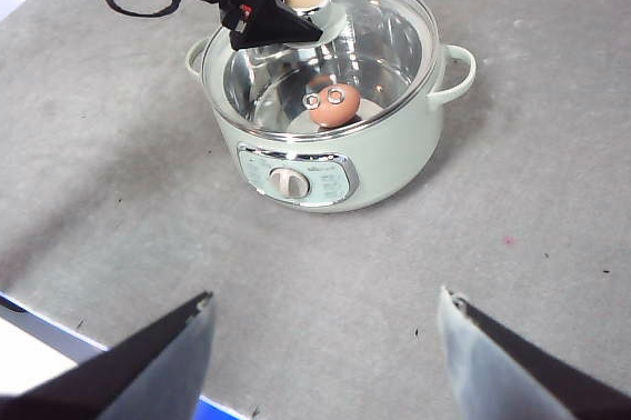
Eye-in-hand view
**Report the depth value at the egg at (336, 106). Reply in plain English.**
I'd estimate 536 mm.

